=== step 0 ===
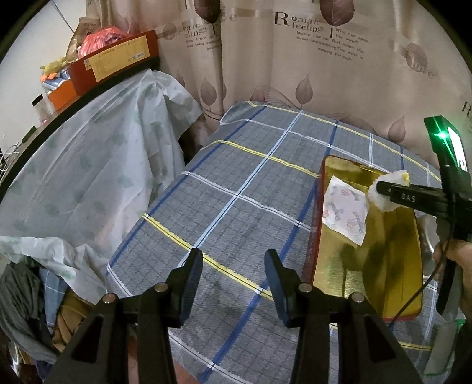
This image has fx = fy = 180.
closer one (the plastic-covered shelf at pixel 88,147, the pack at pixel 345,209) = The pack.
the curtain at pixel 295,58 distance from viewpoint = 340 millimetres.
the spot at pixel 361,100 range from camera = 320 millimetres.
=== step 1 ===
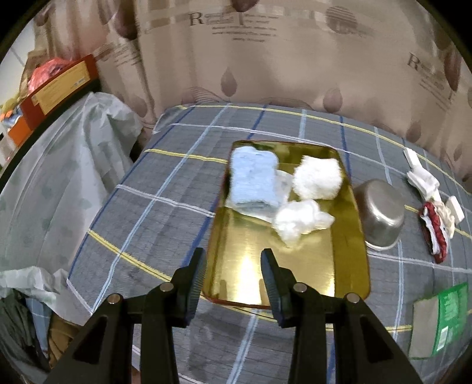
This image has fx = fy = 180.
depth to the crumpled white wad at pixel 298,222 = 202 millimetres.
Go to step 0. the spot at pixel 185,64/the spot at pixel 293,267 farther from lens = The spot at pixel 185,64.
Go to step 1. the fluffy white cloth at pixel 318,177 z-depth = 226 millimetres.
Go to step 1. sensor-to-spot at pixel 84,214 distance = 540 millimetres.
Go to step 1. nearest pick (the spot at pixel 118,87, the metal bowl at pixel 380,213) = The metal bowl at pixel 380,213.
